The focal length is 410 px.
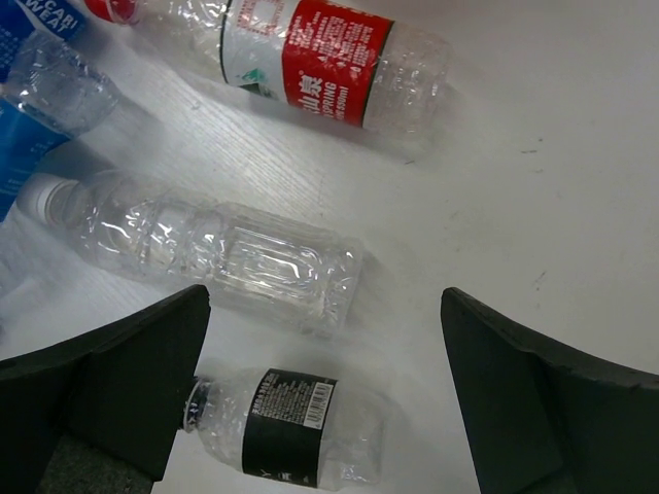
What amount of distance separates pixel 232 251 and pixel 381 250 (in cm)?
9.9

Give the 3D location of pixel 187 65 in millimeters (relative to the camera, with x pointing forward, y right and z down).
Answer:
(257, -97, -115)

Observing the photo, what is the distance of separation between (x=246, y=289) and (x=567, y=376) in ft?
0.61

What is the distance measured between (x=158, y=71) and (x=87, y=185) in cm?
10.4

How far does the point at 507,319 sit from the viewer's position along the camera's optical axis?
0.11 m

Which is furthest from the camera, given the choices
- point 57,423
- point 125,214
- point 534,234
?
point 534,234

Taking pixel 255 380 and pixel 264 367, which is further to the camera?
pixel 264 367

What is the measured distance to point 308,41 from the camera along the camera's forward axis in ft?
0.72

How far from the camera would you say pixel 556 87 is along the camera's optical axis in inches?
10.65

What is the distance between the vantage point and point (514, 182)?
27.0cm

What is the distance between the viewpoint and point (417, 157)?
0.897 ft

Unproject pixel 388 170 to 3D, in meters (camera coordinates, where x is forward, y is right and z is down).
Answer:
(0.274, 0.034, -0.050)

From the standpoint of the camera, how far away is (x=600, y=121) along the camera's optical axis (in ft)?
0.88

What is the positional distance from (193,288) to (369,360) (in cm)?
16.1

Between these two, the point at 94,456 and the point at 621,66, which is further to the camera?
the point at 621,66

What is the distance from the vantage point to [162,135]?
0.925 ft

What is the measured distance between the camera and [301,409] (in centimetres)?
21.9
